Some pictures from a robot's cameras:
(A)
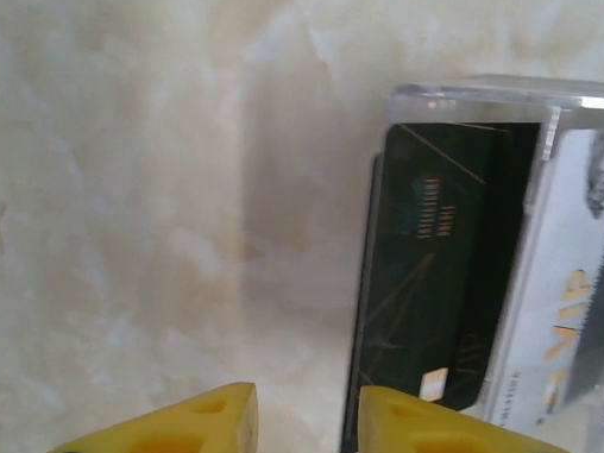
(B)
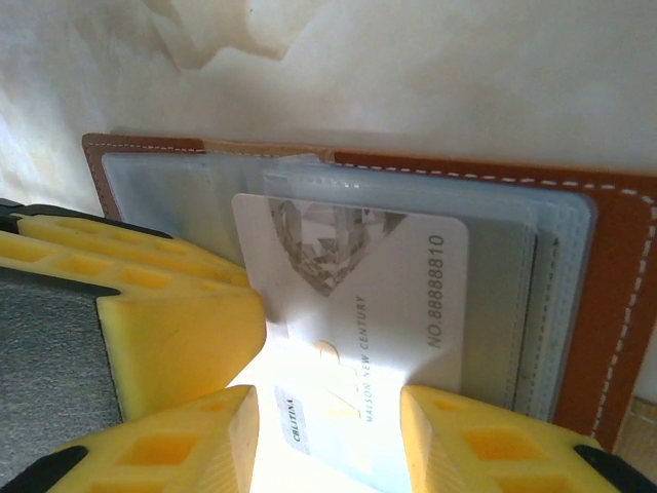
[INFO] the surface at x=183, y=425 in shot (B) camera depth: 7.0 cm
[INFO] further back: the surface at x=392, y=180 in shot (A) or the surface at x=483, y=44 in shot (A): The surface at x=483, y=44 in shot (A)
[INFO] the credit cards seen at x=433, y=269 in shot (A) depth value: 11.6 cm
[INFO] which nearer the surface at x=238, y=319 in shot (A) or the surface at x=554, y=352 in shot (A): The surface at x=554, y=352 in shot (A)
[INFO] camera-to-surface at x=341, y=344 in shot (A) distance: 19.4 cm
